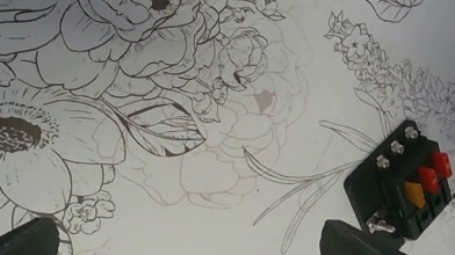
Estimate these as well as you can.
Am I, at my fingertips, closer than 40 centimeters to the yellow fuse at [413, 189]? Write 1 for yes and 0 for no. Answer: 1
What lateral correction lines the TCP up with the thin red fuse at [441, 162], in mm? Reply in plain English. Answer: The arm's lateral step to align the jaws with the thin red fuse at [441, 162] is 170 millimeters right.
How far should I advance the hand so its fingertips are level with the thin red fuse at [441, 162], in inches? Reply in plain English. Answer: For the fingertips to be even with the thin red fuse at [441, 162], the arm must advance 4.5 inches.
